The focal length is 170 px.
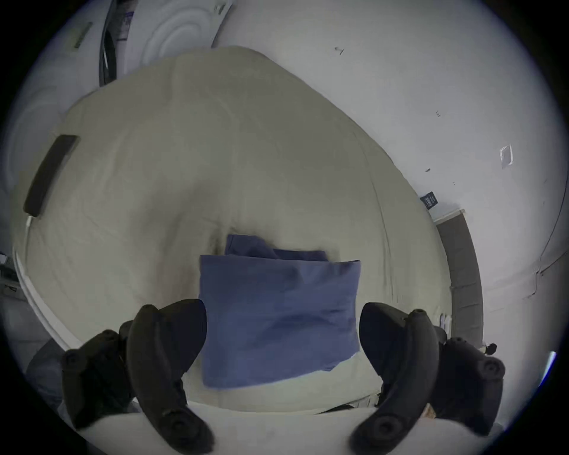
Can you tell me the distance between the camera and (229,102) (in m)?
0.288

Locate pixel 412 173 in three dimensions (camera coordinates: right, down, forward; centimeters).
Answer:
(92.6, -39.6, 95.0)

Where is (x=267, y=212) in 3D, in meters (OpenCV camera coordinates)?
(-0.026, -0.024, 0.247)

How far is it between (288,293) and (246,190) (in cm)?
15.6

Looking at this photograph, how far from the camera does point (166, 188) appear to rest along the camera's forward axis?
176mm

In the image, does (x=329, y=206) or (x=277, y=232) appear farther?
(x=329, y=206)

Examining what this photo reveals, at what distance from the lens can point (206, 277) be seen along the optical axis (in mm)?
148

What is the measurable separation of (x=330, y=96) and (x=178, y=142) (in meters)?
0.904

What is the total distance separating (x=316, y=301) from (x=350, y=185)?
12.41 inches

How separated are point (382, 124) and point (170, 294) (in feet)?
3.810

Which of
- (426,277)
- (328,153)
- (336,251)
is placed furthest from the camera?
(426,277)

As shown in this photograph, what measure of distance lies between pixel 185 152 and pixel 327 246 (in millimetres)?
277

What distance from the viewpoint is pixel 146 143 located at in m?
0.172

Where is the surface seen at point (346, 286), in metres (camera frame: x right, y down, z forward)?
(0.090, 0.086, 0.226)

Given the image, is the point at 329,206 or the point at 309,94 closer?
the point at 329,206

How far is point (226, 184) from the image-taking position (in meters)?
0.225

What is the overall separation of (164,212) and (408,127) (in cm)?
119.8

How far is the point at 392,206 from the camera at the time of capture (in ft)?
1.781

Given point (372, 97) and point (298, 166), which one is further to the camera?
point (372, 97)

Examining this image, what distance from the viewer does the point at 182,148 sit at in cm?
20.4

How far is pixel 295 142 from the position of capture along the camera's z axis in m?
0.346

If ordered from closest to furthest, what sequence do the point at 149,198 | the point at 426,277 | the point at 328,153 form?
the point at 149,198 → the point at 328,153 → the point at 426,277

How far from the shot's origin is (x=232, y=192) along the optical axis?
0.745 feet
